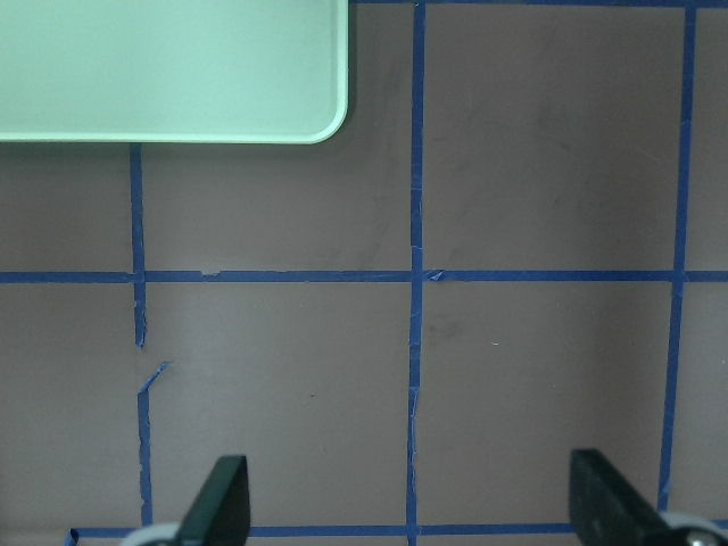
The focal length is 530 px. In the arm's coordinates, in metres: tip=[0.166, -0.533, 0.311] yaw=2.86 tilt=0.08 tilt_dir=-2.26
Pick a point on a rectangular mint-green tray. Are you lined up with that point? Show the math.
Rectangular mint-green tray: pixel (127, 71)
Going straight down, the gripper lands at: (372, 329)
Gap right in the picture ≈ -0.198 m
Gap up in the picture ≈ 0.222 m
Picture right, in the arm's axes = (cos(yaw), sin(yaw)) = (cos(2.86), sin(2.86)) = (-0.961, 0.278)
Picture up, in the arm's axes = (-sin(yaw), cos(yaw)) = (-0.278, -0.961)
Move = gap right · picture right + gap up · picture up = -0.198 · (-0.961, 0.278) + 0.222 · (-0.278, -0.961) = (0.129, -0.268) m
New position = tip + move = (0.166, -0.533) + (0.129, -0.268) = (0.295, -0.801) m
Distance to move = √(0.129² + (-0.268)²) = 0.297 m
Lined up (within 0.02 m)? 0.297 ≥ 0.02, so no
